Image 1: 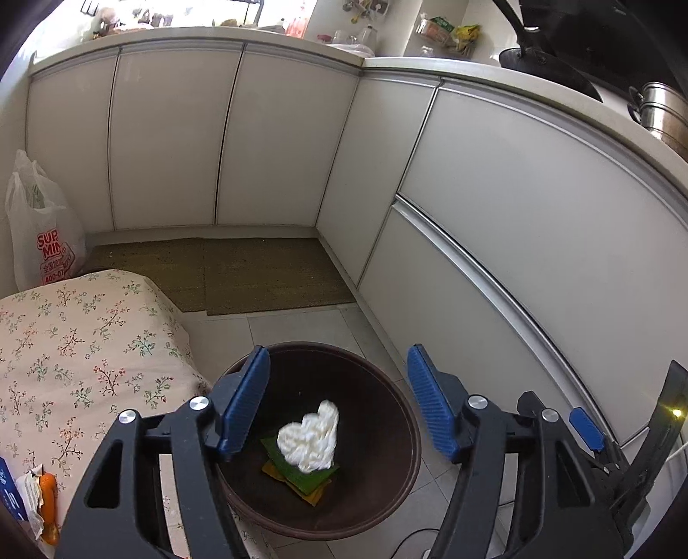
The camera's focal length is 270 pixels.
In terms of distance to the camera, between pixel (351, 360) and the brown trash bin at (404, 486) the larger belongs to pixel (351, 360).
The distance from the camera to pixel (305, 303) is 848mm.
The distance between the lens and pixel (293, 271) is 957mm.
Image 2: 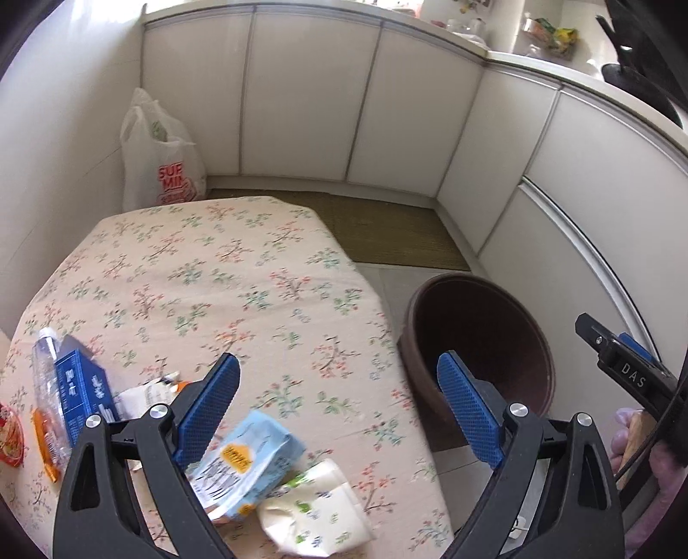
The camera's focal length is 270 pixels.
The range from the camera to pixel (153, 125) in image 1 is 550mm.
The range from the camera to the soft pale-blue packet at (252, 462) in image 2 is 171mm.
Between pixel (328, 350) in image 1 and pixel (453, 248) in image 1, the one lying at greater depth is pixel (453, 248) in image 1.
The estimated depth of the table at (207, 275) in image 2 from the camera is 336mm.
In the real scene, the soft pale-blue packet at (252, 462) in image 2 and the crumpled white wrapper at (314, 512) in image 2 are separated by 66mm, point to point.
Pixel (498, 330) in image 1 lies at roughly 412mm from the camera.
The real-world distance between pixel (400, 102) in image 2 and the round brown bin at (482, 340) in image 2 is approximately 809mm.
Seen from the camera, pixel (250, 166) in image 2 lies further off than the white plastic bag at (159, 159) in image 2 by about 281mm.
